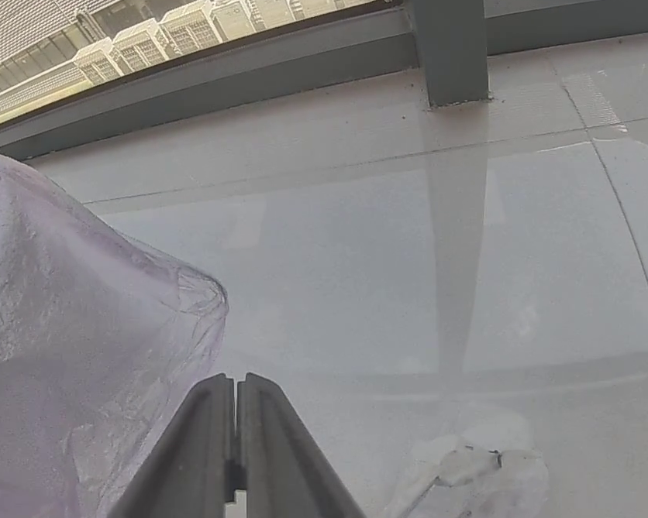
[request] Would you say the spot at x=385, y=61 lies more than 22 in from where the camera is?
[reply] nope
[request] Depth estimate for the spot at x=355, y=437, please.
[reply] 29.3 cm
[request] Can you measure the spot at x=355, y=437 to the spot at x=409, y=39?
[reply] 40.4 cm
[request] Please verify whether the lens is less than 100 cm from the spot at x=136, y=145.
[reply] yep
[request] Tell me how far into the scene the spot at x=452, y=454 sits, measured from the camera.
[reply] 18.5 cm
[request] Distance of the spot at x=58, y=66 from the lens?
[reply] 54.0 cm
